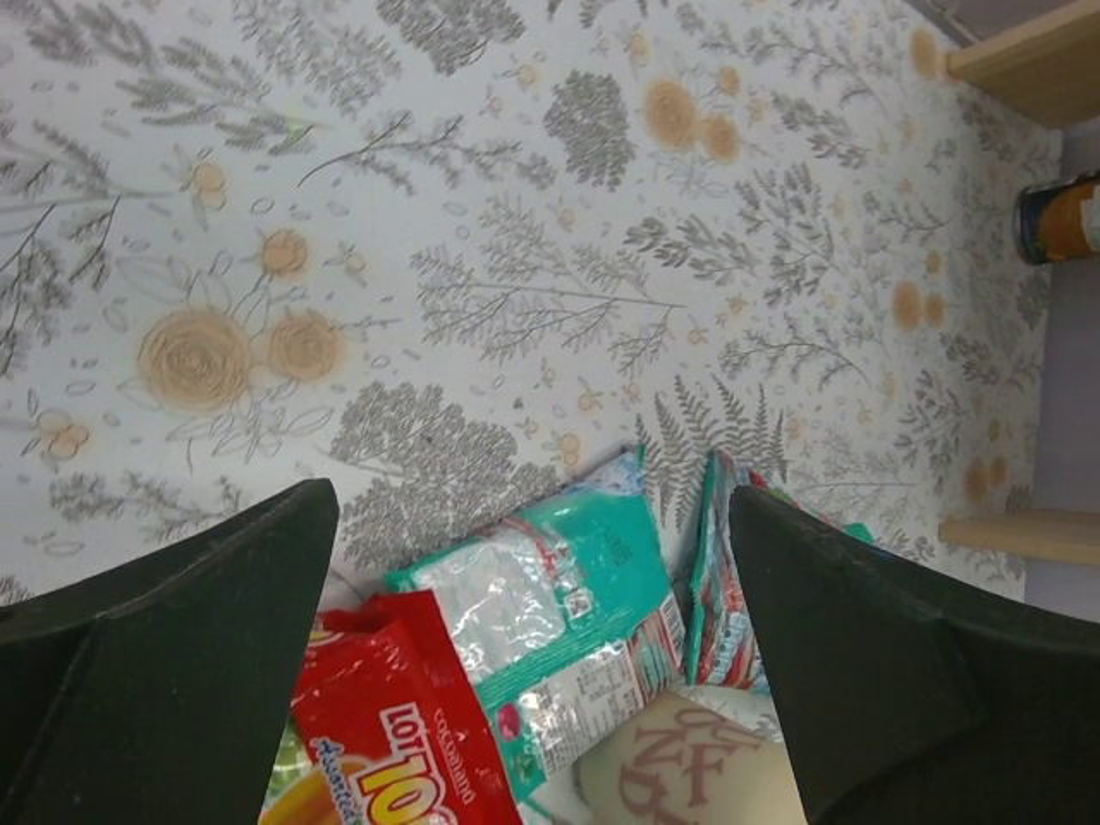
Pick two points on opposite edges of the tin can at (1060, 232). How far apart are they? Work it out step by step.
Physical size ≈ 6.8 cm
Edge pixels: (1053, 184), (1065, 261)
Size in pixels = sqrt((1065 - 1053)^2 + (261 - 184)^2) = 78 px
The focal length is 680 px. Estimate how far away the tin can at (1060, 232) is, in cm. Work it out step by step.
Depth = focal length * physical size / size in pixels = 680 * 6.8 / 78 = 59.3 cm
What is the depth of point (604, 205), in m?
0.362
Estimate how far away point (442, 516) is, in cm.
31.5
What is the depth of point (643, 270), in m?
0.377
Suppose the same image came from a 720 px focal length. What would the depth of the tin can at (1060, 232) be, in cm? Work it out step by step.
Depth = focal length * physical size / size in pixels = 720 * 6.8 / 78 = 62.8 cm
